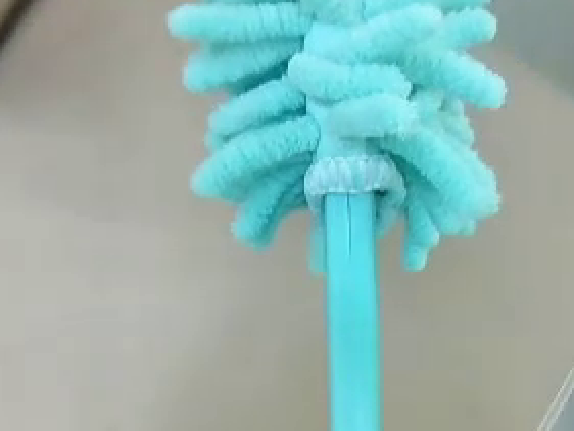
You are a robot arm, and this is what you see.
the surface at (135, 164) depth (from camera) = 409 millimeters
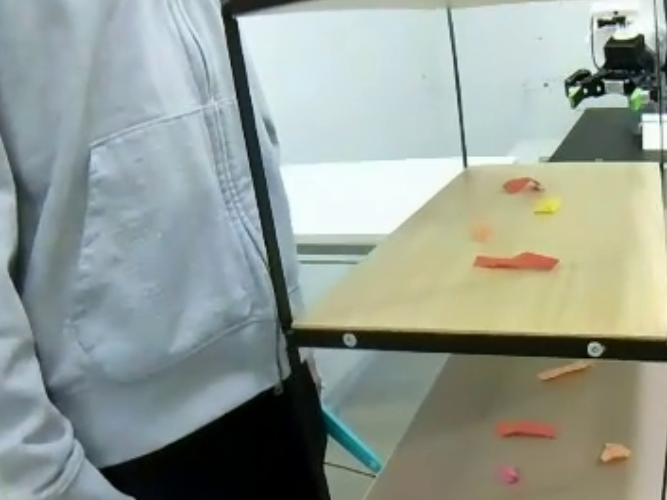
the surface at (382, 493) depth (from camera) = 466 millimeters
